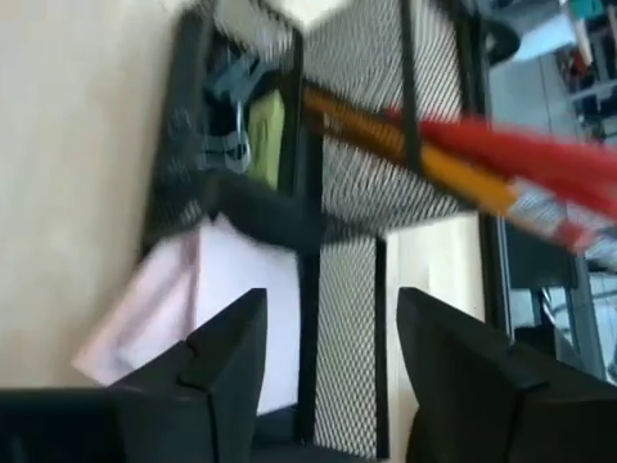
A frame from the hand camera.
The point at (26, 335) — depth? 5.3 inches
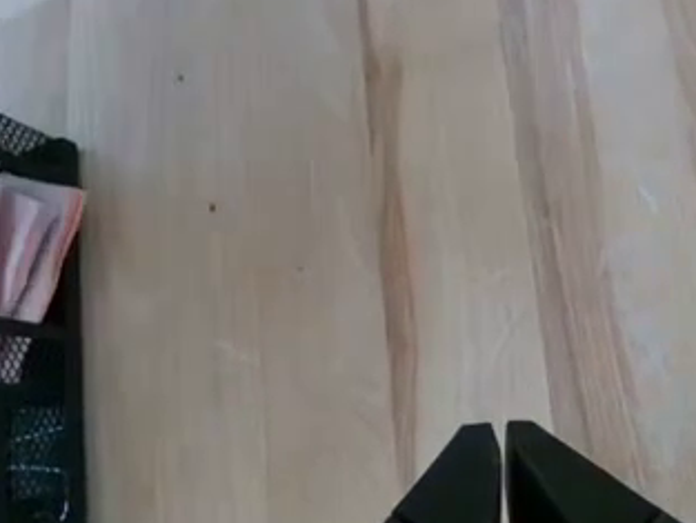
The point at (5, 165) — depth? 11.6 inches
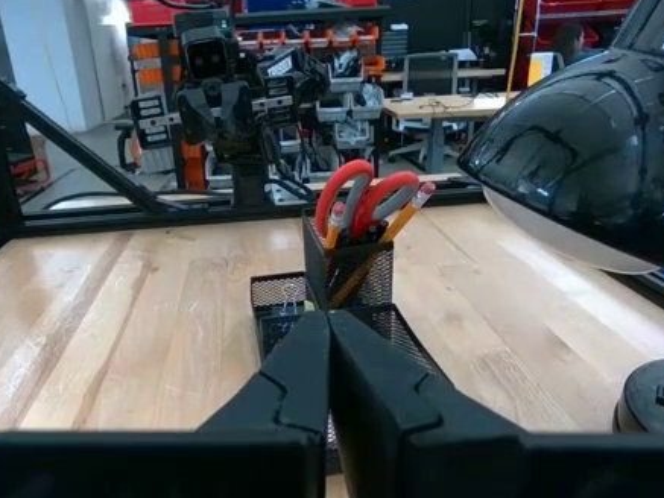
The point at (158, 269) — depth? 22.3 inches
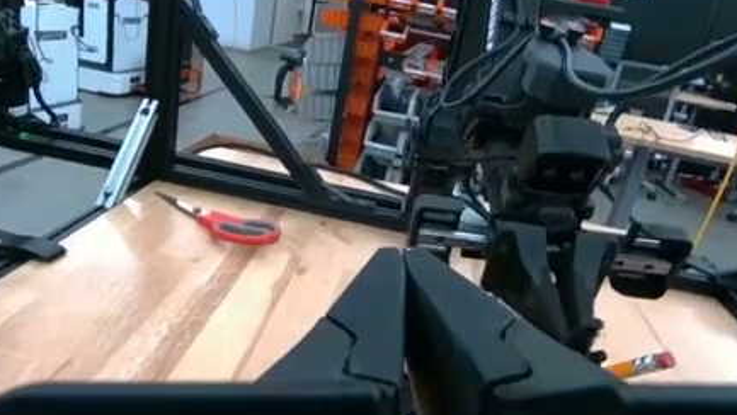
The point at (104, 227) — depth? 22.7 inches
